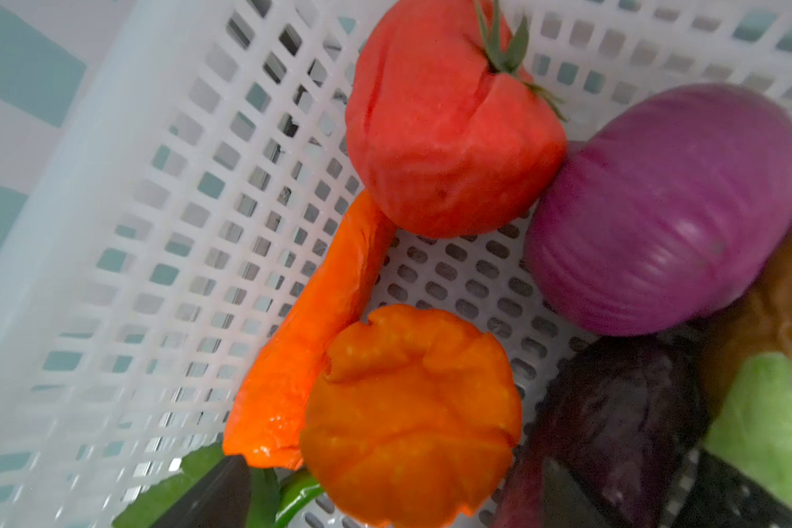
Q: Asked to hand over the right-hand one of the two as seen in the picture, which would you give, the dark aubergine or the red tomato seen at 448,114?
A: The dark aubergine
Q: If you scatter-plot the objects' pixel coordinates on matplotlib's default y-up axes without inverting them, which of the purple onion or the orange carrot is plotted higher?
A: The orange carrot
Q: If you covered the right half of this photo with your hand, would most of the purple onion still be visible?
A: No
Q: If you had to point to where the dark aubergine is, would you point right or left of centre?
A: Right
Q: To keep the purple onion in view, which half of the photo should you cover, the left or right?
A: Left
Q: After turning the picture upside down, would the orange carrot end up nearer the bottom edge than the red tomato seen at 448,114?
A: No
